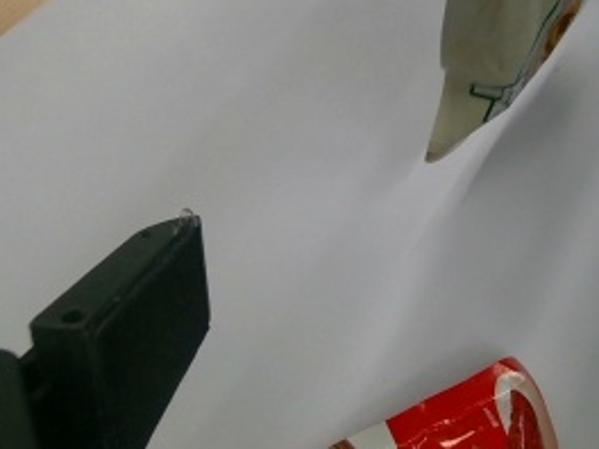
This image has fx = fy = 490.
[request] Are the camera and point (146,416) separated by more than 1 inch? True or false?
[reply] True
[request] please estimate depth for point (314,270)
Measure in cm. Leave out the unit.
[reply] 23.5
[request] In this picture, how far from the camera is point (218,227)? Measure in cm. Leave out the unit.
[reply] 25.4
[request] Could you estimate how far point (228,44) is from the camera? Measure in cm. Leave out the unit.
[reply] 31.5
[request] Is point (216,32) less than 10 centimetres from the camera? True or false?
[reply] False
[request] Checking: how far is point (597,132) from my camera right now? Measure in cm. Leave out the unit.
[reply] 24.3
